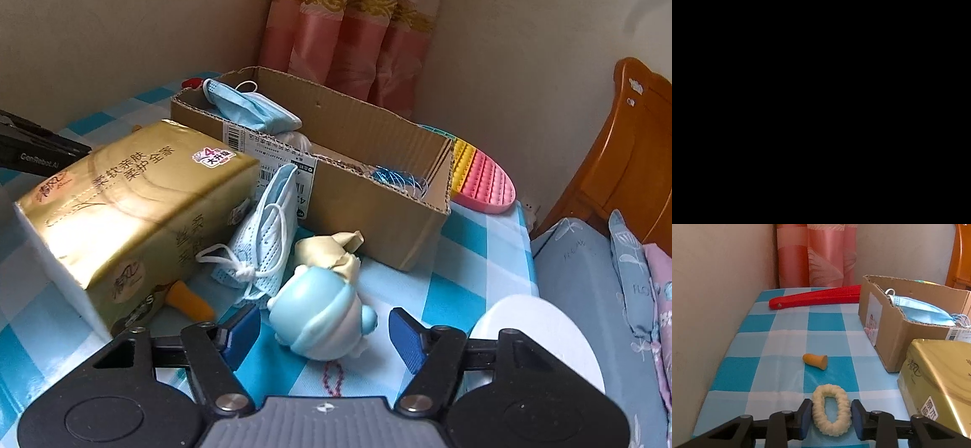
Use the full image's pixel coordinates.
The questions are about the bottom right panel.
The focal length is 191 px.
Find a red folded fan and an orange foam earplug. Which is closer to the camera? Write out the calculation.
Red folded fan: pixel (816, 300), depth ≈ 32.2 cm
Orange foam earplug: pixel (815, 361), depth ≈ 20.1 cm
Depths: 20.1 < 32.2
Answer: orange foam earplug
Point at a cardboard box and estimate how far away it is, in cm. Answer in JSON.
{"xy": [895, 340], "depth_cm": 18.0}
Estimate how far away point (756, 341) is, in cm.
24.0
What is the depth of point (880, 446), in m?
0.07
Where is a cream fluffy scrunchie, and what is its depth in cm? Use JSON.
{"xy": [817, 411], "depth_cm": 14.1}
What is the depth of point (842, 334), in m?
0.26
